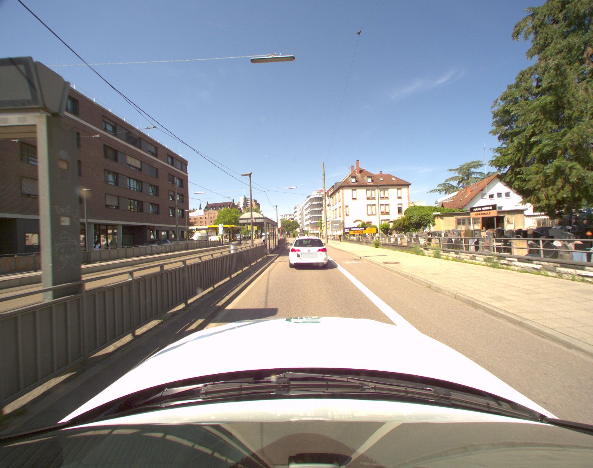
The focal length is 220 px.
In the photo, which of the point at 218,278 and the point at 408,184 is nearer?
the point at 218,278

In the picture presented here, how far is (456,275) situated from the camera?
22.8 ft

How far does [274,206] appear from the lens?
961 inches

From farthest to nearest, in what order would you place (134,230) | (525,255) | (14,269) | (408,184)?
(408,184)
(134,230)
(14,269)
(525,255)

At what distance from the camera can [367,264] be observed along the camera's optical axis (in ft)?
36.1

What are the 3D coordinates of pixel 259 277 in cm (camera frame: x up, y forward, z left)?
(-159, 785, 145)

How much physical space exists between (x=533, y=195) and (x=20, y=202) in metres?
33.5

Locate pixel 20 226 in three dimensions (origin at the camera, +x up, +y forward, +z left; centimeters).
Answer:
(48, 1836, 2321)

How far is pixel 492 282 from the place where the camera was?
589cm

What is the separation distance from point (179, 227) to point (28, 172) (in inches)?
916

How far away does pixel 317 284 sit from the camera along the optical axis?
6.72m

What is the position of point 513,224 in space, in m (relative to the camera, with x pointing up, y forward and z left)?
(1.04, 27.39, -26.32)

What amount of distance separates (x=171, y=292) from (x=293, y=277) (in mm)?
5062

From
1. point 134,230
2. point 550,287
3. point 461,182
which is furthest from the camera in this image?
point 461,182

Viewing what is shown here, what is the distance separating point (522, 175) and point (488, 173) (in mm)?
3186

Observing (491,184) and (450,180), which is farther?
(450,180)

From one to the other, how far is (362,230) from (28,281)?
33.1 meters

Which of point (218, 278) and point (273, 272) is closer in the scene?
point (218, 278)

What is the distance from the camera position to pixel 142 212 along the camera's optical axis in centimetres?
3240

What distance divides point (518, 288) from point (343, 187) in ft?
144

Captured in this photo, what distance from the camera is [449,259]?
1004cm

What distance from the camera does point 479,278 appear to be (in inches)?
252

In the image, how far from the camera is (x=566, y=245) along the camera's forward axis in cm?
690
